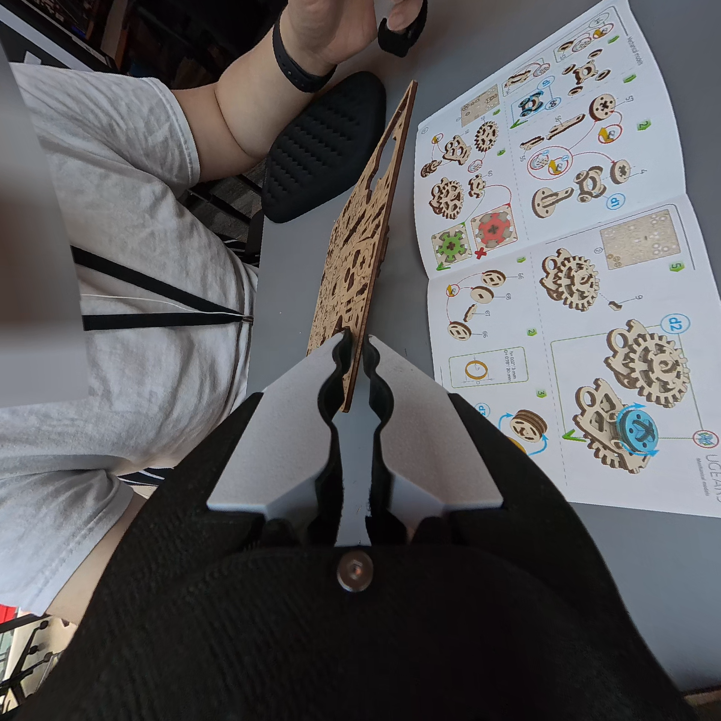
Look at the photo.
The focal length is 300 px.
The wooden sheet seen at (362, 249) is how far from the camera, in mm? No need to be exact. Digits only.
=> 163
The spot at pixel (269, 186): how much farther than the booklet seen at (546, 242), in mm? No need to be exact. Digits only.
=> 193
How far off is the spot at pixel (526, 205) from whoever took this picture, in mm? No need to be exact. Digits only.
=> 189
